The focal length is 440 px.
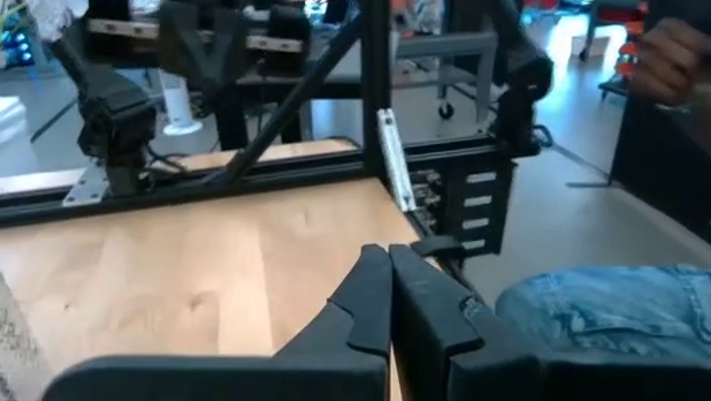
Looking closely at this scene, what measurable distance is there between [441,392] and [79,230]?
630 millimetres

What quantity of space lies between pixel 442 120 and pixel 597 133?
3.624 feet

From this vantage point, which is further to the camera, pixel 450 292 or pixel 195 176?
pixel 195 176

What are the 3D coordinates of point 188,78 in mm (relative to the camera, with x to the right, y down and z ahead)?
(-133, -97, 342)

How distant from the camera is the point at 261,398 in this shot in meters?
0.035

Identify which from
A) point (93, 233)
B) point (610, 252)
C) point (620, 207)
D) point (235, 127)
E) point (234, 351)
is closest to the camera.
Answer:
point (234, 351)

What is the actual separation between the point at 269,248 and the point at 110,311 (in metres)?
0.177

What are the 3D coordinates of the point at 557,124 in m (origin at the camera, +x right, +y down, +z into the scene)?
(1.553, -0.586, 3.371)

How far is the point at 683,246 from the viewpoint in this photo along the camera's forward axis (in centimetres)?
191.8

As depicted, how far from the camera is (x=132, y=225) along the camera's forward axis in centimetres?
57.5

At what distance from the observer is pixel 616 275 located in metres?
0.705

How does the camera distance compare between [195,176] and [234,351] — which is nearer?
[234,351]

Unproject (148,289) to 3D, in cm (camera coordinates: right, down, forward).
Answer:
(-22.0, 9.5, 45.8)

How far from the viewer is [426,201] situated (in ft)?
2.398

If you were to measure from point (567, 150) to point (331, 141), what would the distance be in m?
2.589

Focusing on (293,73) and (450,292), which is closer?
(450,292)

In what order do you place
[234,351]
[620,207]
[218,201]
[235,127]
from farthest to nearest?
[620,207] > [235,127] > [218,201] > [234,351]

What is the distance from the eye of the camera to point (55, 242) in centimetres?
54.3

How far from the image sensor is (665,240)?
196.3 cm

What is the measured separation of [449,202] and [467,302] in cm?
66.1

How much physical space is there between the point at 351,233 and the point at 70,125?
3559 millimetres

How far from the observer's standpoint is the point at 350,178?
67.5 cm

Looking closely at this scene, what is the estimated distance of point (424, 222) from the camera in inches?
22.06
